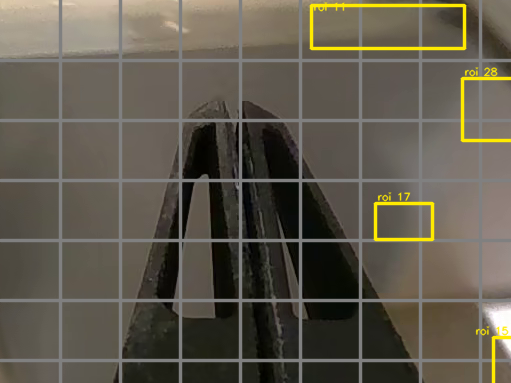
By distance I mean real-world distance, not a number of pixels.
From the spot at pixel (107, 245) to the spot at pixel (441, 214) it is 60.7 cm.
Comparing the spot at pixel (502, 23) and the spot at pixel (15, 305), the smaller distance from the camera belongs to the spot at pixel (502, 23).
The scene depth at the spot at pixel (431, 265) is 131.5 cm.
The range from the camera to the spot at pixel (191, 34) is 67.9 cm.
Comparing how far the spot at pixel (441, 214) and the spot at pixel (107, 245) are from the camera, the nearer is the spot at pixel (107, 245).
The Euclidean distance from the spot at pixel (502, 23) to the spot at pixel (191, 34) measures 30.5 cm.
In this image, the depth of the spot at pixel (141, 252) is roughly 88.9 cm.
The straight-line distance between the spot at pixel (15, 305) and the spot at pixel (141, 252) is 20.5 cm.
